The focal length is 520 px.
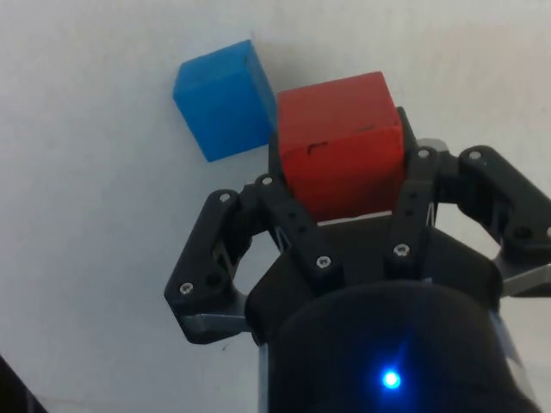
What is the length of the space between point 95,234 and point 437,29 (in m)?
0.304

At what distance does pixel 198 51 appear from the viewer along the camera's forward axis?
1.119 ft

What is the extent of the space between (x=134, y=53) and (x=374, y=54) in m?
0.156

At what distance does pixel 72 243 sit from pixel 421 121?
296 mm

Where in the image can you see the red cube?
(340,141)

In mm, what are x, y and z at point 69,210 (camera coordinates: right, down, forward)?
(-166, -4, 421)

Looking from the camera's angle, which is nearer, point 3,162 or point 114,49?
point 114,49

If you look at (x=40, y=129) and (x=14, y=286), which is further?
(x=14, y=286)

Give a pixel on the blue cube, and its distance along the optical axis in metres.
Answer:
[223,99], 0.308 metres

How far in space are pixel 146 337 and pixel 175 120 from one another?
24.6cm

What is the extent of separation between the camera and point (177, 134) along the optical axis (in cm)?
37.8

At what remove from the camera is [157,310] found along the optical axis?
1.619 feet

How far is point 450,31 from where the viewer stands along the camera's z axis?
33.3 cm

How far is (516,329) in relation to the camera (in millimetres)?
504

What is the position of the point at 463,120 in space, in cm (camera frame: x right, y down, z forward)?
(13.1, -6.7, 37.1)

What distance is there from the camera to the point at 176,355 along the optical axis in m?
0.535

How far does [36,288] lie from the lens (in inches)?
18.75

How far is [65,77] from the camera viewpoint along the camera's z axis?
35.3cm

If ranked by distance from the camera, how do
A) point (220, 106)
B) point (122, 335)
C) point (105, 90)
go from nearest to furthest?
point (220, 106) < point (105, 90) < point (122, 335)
